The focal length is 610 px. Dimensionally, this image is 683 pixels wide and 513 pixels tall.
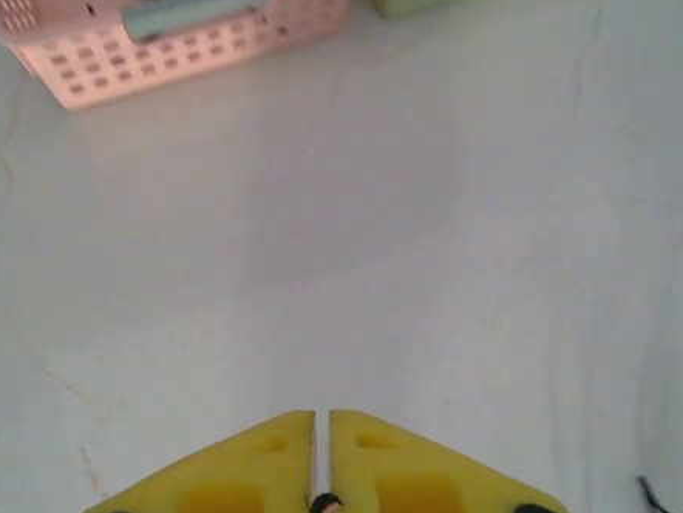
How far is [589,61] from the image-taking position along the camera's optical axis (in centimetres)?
41.1

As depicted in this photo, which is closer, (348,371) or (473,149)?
(348,371)

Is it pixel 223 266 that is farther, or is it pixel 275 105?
pixel 275 105

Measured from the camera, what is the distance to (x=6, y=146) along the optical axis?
0.364 meters

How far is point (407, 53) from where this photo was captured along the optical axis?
404mm

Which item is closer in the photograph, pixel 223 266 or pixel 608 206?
pixel 223 266

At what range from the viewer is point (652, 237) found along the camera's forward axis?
14.72 inches

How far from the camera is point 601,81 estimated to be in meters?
0.407

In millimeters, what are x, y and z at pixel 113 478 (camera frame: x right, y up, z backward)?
(-117, -113, -312)

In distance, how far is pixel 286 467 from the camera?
0.246 ft

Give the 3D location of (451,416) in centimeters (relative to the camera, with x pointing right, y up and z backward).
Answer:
(5.9, -8.5, -33.3)

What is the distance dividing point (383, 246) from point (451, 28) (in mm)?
167

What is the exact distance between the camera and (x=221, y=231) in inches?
14.06

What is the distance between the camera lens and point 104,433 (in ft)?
1.045

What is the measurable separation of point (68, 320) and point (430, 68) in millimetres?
274

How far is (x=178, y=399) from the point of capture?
32.6 centimetres

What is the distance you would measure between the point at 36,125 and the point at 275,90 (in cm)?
15.3

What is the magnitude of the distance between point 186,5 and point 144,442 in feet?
0.752

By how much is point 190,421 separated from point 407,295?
0.137m

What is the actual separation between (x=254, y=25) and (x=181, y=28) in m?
0.046

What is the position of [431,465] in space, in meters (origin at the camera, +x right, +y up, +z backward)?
(0.011, -0.025, -0.075)
